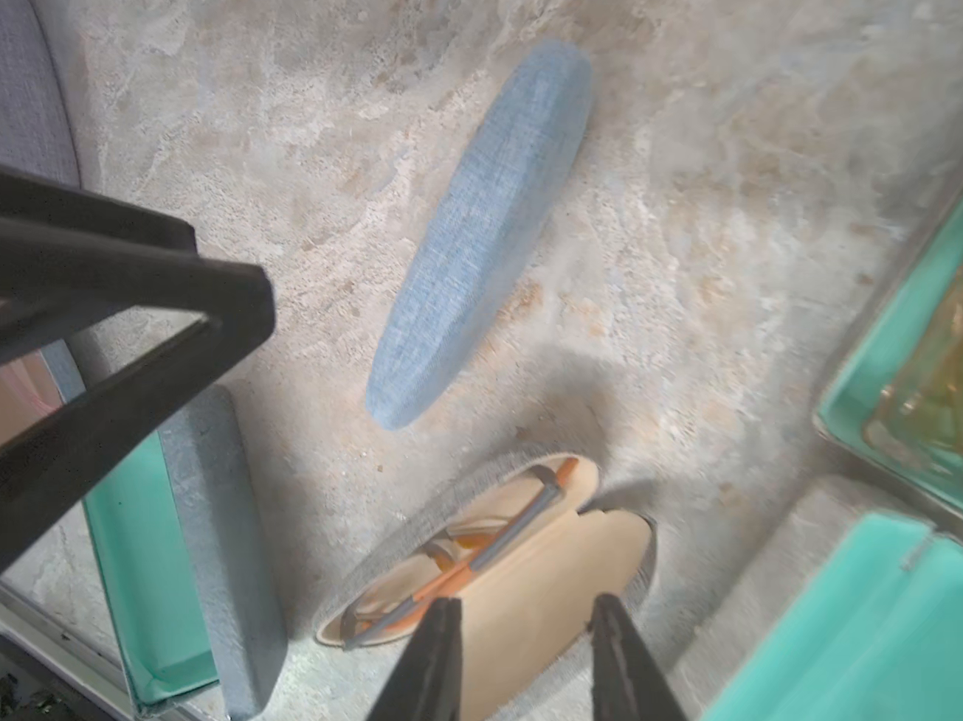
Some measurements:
Prompt: Quick one: lateral offset from the jaws to the teal case @ (914, 655)? Round it. Reply in plain English.
Response: The left/right gap between the gripper fingers and the teal case @ (914, 655) measures 14 cm right.

Prompt: Estimate the camera's range to the teal case @ (914, 655). Round it. Reply in plain English.
Response: Relative to the camera, the teal case @ (914, 655) sits at a depth of 18 cm.

Prompt: To get the teal case @ (914, 655) straight ahead of the gripper, up or down in its camera view? Reply in plain English.
Response: As shown by the wrist cam, the gripper reaches the teal case @ (914, 655) in aim by moving down.

